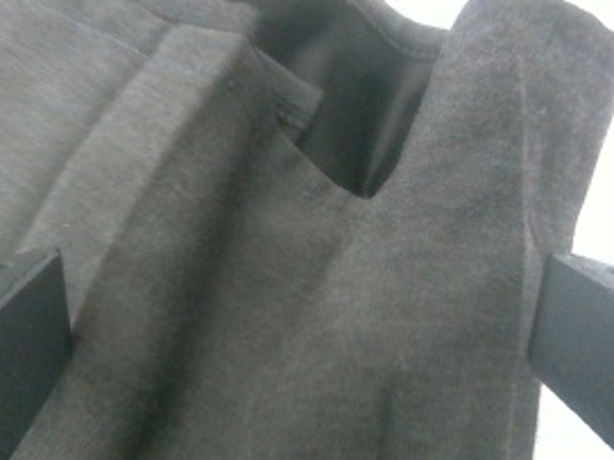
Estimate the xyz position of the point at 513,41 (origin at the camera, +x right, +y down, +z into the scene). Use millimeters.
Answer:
(42, -38, 105)

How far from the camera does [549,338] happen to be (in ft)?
0.287

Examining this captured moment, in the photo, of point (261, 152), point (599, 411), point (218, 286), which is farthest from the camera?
point (261, 152)

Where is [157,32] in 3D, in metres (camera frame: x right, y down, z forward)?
(-0.035, -0.046, 0.112)

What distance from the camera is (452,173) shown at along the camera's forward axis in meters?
0.087

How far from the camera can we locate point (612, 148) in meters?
0.153

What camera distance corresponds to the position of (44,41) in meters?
0.115

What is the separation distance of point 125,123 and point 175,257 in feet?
0.107

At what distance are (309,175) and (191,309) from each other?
0.057 metres

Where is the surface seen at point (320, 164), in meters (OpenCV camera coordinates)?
(0.003, -0.019, 0.142)

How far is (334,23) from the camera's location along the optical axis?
0.478ft

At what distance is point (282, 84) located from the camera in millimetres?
132

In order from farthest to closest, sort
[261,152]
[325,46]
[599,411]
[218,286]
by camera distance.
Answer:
[325,46]
[261,152]
[218,286]
[599,411]

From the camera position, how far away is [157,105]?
0.109 meters

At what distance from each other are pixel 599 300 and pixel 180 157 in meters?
0.081

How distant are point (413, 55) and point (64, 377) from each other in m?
0.137

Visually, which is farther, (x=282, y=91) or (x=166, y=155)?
(x=282, y=91)

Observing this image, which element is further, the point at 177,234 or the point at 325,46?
the point at 325,46

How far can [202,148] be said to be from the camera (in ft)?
0.356

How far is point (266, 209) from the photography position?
0.415 feet

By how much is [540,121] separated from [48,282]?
0.096 meters

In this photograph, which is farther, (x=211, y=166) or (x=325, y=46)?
(x=325, y=46)
